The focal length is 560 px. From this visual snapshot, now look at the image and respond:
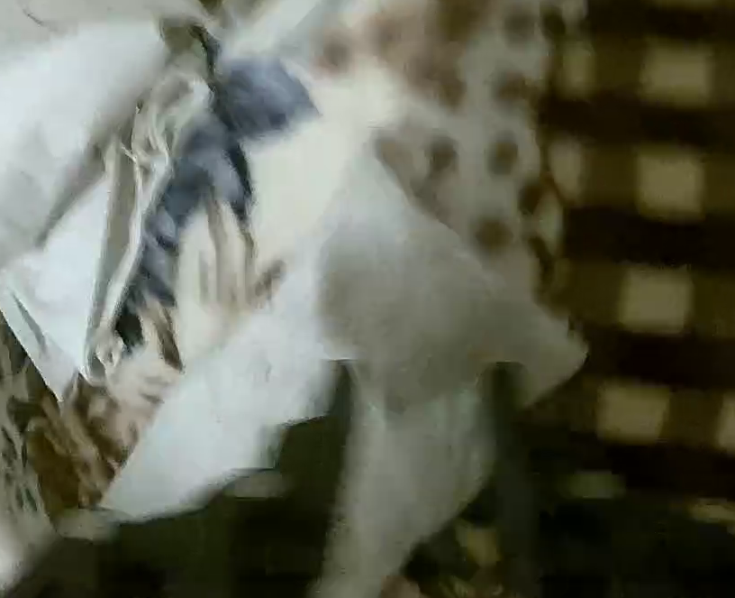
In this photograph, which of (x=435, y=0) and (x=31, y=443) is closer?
(x=435, y=0)

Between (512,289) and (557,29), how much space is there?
0.067 meters

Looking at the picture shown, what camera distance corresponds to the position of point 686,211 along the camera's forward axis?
10.9 cm

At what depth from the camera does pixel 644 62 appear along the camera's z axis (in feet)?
0.363

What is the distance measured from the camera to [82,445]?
0.822 ft

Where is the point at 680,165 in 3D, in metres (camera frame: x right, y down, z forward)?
(0.071, -0.029, 0.109)

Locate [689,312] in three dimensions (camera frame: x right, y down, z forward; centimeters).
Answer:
(7.3, 0.5, 11.1)

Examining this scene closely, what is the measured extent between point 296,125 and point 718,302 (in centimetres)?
12.7

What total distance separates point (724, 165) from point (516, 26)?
6.4 cm

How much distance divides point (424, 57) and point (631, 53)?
0.056 m

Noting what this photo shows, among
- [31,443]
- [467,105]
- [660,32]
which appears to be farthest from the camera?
[31,443]

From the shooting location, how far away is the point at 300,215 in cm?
16.3

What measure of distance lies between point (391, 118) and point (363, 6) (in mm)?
38

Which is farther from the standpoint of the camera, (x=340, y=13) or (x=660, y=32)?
(x=340, y=13)

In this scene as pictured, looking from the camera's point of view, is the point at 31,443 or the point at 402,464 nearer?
the point at 402,464

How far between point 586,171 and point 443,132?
0.129ft

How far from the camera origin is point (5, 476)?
12.93 inches

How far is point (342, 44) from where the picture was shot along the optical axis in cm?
15.3

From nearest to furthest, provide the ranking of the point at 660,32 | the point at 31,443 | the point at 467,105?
1. the point at 660,32
2. the point at 467,105
3. the point at 31,443

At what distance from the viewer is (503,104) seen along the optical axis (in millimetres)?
131

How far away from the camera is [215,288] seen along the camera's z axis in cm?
17.7

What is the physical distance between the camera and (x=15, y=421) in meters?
0.305

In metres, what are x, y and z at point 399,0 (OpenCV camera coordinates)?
(0.008, -0.085, 0.142)
